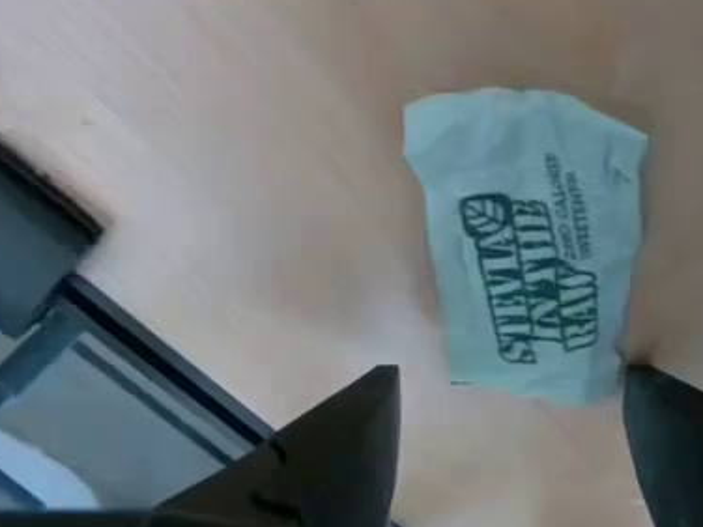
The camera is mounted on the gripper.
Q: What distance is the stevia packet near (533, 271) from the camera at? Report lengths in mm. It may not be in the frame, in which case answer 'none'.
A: 84
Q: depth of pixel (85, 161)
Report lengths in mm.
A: 107
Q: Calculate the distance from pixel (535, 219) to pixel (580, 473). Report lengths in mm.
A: 61
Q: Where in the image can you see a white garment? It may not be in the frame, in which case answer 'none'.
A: none
